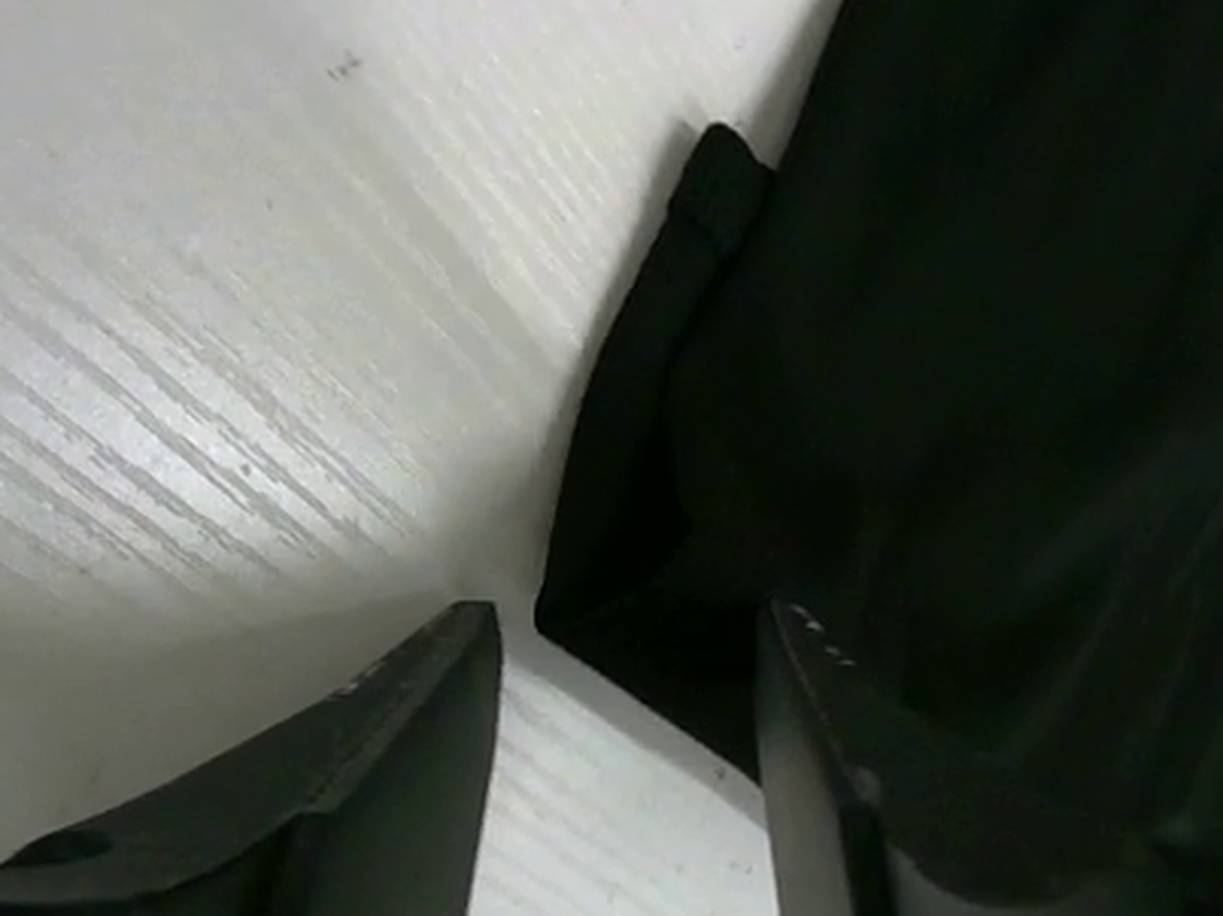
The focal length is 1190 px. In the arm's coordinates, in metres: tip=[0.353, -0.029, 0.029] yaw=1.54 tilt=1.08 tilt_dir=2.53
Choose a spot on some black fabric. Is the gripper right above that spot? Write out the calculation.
Black fabric: pixel (1054, 383)
Spot straight below the gripper: (539, 617)
Gap right in the picture ≈ 0.132 m
Gap up in the picture ≈ 0.035 m
Picture right, in the arm's axes = (cos(yaw), sin(yaw)) = (cos(1.54), sin(1.54)) = (0.031, 1.000)
Picture up, in the arm's axes = (-sin(yaw), cos(yaw)) = (-1.000, 0.031)
Move = gap right × picture right + gap up × picture up = 0.132 × (0.031, 1.000) + 0.035 × (-1.000, 0.031) = (-0.031, 0.133) m
New position = tip + move = (0.353, -0.029) + (-0.031, 0.133) = (0.322, 0.104) m
Length of the move = √((-0.031)² + 0.133²) = 0.137 m
Lined up (within 0.02 m)? 0.137 ≥ 0.02, so no
